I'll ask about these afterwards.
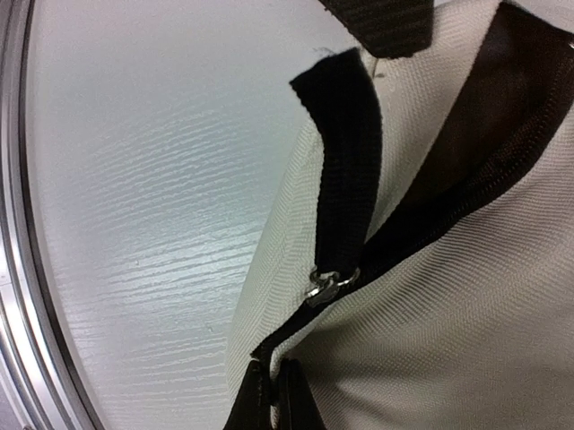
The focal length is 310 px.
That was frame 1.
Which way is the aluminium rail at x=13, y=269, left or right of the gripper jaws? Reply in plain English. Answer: Measured against the claw, the aluminium rail at x=13, y=269 lies left.
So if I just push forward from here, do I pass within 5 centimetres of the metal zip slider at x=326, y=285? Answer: yes
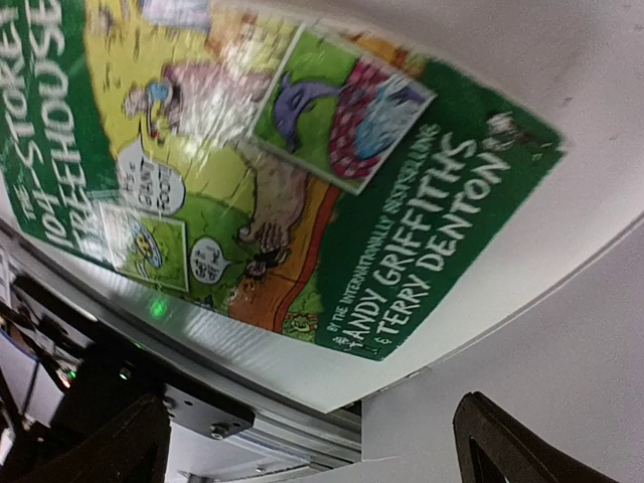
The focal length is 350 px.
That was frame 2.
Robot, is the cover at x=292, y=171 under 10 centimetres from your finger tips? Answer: yes
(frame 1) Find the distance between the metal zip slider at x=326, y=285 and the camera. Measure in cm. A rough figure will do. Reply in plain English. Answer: Along the camera's viewing axis, the metal zip slider at x=326, y=285 is 10 centimetres out.
